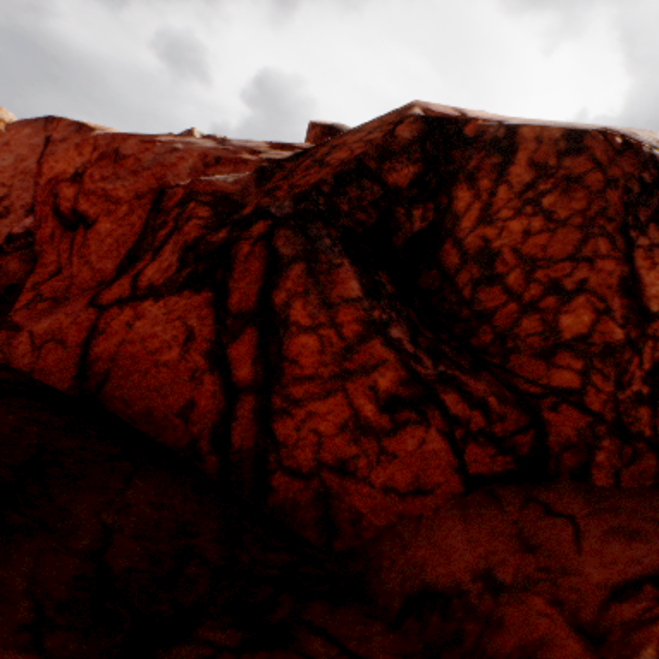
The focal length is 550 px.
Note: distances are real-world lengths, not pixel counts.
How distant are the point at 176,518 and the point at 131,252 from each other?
600 centimetres

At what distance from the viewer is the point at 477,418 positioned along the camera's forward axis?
24.9 feet

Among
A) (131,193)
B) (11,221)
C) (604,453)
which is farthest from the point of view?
(11,221)

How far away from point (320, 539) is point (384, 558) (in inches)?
42.1

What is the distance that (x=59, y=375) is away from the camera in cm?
1088

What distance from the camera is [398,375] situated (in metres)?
7.87

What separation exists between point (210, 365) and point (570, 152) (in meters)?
6.89

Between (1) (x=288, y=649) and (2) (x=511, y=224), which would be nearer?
(1) (x=288, y=649)

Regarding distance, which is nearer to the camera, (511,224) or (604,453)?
(604,453)

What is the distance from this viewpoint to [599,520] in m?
6.50

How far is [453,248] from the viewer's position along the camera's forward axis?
30.2ft

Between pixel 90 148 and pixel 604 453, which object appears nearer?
pixel 604 453

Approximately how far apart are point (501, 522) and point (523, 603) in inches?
44.7

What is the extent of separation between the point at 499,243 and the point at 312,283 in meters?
3.12

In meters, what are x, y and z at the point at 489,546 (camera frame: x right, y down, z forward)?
(2.01, 2.70, 6.69)

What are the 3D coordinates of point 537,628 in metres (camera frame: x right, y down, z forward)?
(2.23, 3.18, 5.66)

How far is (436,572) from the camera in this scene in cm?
685

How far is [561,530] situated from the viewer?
6533 mm

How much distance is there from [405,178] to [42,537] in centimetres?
751

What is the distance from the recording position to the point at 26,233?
1751cm

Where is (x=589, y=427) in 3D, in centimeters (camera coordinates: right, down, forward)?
(360, 135, 729)

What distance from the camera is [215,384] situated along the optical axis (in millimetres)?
9327

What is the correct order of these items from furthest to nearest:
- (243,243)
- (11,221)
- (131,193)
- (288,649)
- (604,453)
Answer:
(11,221) → (131,193) → (243,243) → (604,453) → (288,649)
